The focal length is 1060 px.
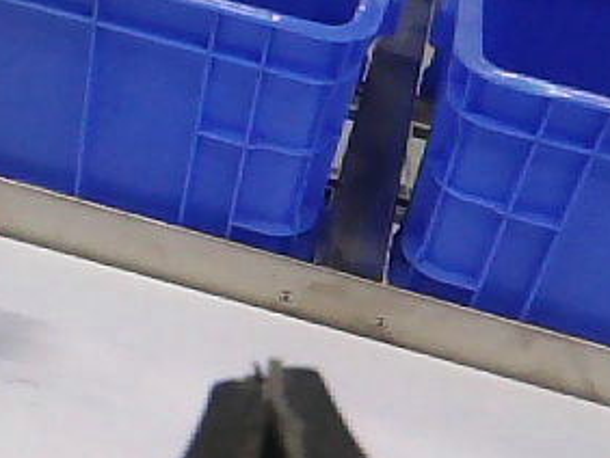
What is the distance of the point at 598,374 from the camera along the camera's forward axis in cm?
61.9

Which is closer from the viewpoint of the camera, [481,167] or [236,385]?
[236,385]

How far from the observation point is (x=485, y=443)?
22.38 inches

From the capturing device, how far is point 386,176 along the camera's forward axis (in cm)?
70.3

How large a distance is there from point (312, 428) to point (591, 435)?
52.9cm

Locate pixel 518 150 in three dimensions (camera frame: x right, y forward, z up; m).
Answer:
(0.110, 0.558, 0.041)

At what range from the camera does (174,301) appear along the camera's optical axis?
0.615m

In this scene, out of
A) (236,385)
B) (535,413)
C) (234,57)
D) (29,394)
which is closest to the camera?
(236,385)

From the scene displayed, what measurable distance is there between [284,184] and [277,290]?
0.067 metres

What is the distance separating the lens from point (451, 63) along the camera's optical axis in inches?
22.22

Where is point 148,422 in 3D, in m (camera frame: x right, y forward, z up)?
(-0.076, 0.522, -0.094)

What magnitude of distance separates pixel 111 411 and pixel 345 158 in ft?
0.861

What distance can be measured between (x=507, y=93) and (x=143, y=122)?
0.652 feet

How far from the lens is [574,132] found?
0.545 m

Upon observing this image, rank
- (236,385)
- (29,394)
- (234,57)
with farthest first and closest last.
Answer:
(234,57), (29,394), (236,385)

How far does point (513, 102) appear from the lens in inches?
21.34

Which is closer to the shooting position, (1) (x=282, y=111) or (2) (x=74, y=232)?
(1) (x=282, y=111)

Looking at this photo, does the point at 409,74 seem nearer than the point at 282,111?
No

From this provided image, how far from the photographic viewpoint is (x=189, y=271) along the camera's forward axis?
24.74 inches

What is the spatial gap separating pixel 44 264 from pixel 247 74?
0.169m

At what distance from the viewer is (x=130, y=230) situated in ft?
2.038

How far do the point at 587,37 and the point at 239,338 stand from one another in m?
0.411

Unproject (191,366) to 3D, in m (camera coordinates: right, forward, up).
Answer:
(-0.060, 0.566, -0.072)
